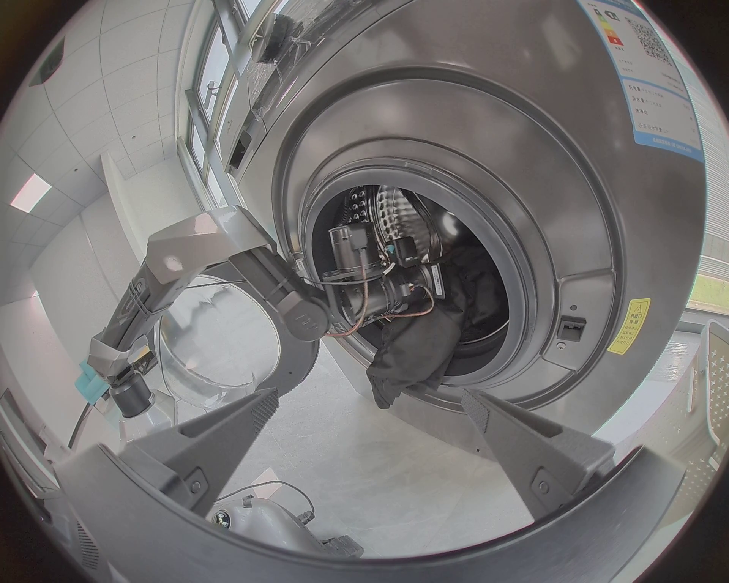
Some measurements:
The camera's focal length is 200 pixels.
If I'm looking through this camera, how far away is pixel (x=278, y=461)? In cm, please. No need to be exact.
49 cm

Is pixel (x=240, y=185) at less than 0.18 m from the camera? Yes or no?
no

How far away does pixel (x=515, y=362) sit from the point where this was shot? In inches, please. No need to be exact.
6 in

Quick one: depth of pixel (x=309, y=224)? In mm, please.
251 mm

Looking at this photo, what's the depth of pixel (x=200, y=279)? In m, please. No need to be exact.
0.29 m

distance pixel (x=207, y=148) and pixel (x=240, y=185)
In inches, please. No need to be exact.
99 in

